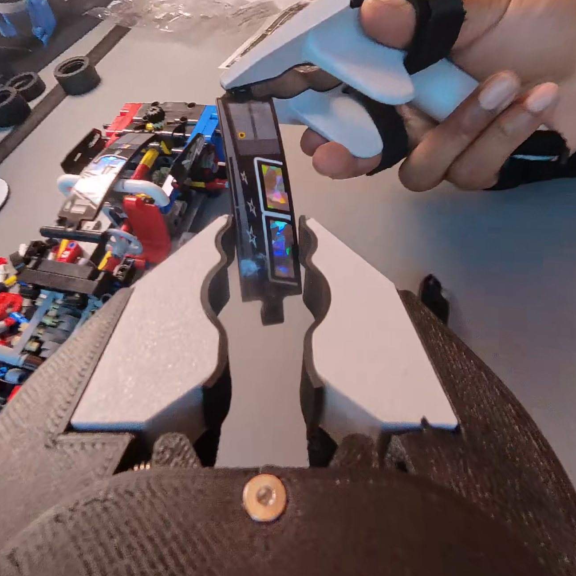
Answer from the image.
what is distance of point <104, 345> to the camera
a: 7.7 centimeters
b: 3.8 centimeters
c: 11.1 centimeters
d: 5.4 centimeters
a
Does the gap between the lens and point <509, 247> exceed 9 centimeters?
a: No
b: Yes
b
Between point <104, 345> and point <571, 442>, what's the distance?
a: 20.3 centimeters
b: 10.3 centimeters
a
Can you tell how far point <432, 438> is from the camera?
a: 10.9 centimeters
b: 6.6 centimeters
b
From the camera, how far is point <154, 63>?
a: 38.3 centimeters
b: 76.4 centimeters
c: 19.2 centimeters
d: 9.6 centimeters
a
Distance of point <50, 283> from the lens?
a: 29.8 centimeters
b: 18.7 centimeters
b
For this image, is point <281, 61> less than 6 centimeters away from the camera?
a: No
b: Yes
a
